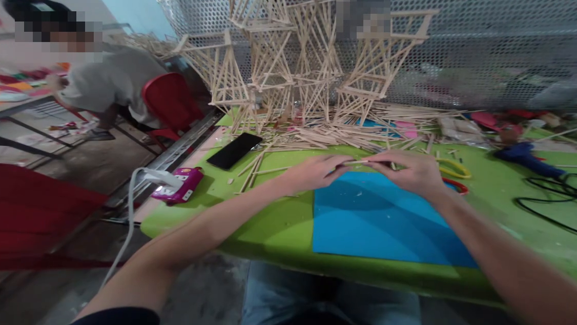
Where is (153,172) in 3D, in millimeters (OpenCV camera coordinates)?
(-248, 24, 304)

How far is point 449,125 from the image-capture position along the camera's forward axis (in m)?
0.475

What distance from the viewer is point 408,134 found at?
18.43 inches

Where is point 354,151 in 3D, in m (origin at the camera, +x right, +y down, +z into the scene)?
(0.180, -0.041, 0.434)

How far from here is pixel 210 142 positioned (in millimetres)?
508

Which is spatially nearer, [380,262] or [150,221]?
[380,262]

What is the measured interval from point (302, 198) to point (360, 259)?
0.158 meters

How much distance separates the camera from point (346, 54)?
0.446m

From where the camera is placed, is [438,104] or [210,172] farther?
[438,104]

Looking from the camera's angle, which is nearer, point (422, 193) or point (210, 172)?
point (422, 193)

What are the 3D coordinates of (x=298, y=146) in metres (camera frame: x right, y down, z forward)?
(0.028, -0.062, 0.458)

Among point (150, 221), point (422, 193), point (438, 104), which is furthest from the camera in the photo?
point (438, 104)

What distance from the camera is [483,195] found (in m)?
0.326

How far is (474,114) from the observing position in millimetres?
504

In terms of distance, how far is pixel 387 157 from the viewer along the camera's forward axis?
256 millimetres

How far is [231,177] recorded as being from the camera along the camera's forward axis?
39.8 centimetres

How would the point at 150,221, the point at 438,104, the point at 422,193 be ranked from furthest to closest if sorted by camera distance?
the point at 438,104 > the point at 150,221 > the point at 422,193

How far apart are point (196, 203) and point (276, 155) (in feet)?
0.765

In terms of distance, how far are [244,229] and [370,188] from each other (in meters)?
0.278

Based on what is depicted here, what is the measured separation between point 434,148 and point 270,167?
0.451 m

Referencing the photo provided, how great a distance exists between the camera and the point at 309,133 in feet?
1.577

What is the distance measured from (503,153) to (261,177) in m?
0.612

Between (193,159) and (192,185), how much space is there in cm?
12.9
